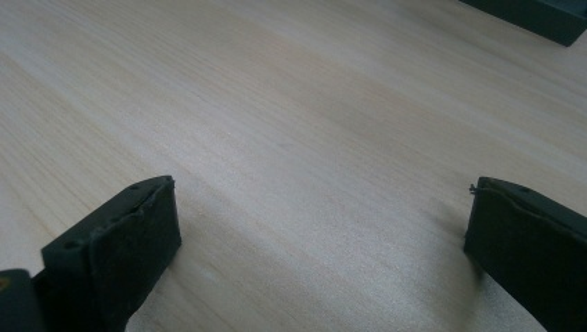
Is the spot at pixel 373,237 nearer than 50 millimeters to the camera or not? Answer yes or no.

no

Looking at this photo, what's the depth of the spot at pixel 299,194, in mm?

Maybe 105 millimeters.

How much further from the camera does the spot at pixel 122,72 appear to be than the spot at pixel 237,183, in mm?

It's 23 millimeters deeper.

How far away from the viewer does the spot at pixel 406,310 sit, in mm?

89 millimeters.

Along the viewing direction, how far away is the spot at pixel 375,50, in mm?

The spot at pixel 375,50 sits about 136 millimeters away.

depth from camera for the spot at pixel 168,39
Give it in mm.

Roughly 139 millimeters from the viewpoint.

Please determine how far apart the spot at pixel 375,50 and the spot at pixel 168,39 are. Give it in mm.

96 millimeters

